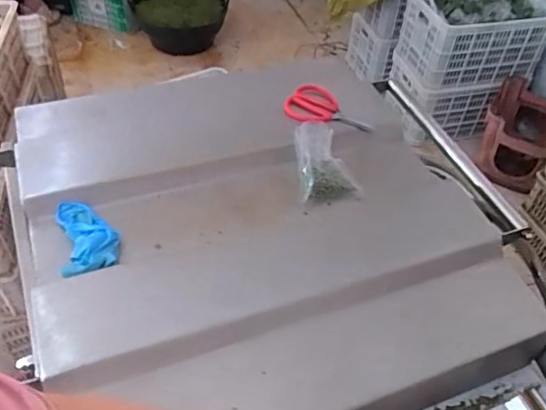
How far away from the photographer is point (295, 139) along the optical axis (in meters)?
0.888

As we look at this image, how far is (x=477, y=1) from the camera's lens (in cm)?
230.2

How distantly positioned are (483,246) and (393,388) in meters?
0.267

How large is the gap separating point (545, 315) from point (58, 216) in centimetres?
68.9

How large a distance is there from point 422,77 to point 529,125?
627 mm

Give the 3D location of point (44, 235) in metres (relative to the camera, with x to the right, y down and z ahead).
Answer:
(-0.329, 0.044, 0.775)

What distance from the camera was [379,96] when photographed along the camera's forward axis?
1.029m

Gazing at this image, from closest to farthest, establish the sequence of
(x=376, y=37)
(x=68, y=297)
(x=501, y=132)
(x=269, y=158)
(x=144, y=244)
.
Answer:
(x=68, y=297) → (x=144, y=244) → (x=269, y=158) → (x=501, y=132) → (x=376, y=37)

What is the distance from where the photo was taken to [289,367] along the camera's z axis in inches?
24.64

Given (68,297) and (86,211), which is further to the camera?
(86,211)

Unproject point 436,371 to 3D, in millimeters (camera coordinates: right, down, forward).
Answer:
(201, 205, 642)

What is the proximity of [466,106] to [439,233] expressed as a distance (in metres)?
1.926

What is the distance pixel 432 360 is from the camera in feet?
2.125

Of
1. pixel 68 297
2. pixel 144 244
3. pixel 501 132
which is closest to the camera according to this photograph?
pixel 68 297

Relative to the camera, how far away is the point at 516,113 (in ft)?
8.430

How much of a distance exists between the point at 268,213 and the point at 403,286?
232 millimetres

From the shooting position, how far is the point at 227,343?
24.94 inches

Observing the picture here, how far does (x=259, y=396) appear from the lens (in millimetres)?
601

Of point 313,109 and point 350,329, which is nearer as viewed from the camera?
point 350,329

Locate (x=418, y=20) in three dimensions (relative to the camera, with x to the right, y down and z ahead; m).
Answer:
(0.639, -0.812, 2.328)

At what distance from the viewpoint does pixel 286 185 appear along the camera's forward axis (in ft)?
2.758

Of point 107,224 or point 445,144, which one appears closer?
point 107,224

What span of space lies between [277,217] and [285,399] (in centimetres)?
28.7
